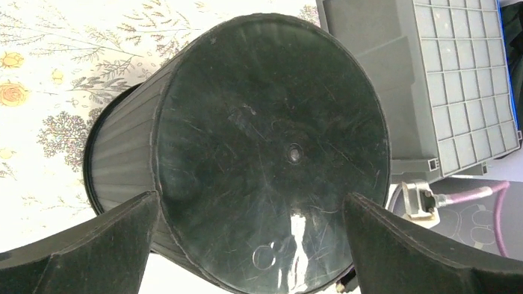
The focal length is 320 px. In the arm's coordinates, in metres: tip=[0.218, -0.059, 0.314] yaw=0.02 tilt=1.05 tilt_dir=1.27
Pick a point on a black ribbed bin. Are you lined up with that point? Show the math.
Black ribbed bin: at (246, 133)
Going straight down, the gripper lands at: (227, 195)
Gap right in the picture ≈ 0.010 m
Gap up in the picture ≈ 0.035 m
Picture right, in the arm's axes = (cos(yaw), sin(yaw)) = (cos(0.02), sin(0.02)) = (1.000, 0.020)
Picture up, in the arm's axes = (-sin(yaw), cos(yaw)) = (-0.020, 1.000)
Move = gap right × picture right + gap up × picture up = 0.010 × (1.000, 0.020) + 0.035 × (-0.020, 1.000) = (0.009, 0.035) m
Target = tip + move = (0.218, -0.059) + (0.009, 0.035) = (0.227, -0.024) m
Length of the move = √(0.009² + 0.035²) = 0.036 m
Lined up (within 0.02 m)? 0.036 ≥ 0.02, so no
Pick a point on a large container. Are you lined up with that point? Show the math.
Large container: at (414, 22)
Going straight down, the gripper lands at: (227, 195)
Gap right in the picture ≈ 0.334 m
Gap up in the picture ≈ 0.239 m
Picture right, in the arm's axes = (cos(yaw), sin(yaw)) = (cos(0.02), sin(0.02)) = (1.000, 0.020)
Picture up, in the arm's axes = (-sin(yaw), cos(yaw)) = (-0.020, 1.000)
Move = gap right × picture right + gap up × picture up = 0.334 × (1.000, 0.020) + 0.239 × (-0.020, 1.000) = (0.329, 0.246) m
Target = tip + move = (0.218, -0.059) + (0.329, 0.246) = (0.547, 0.187) m
Length of the move = √(0.329² + 0.246²) = 0.411 m
Lined up (within 0.02 m)? 0.411 ≥ 0.02, so no
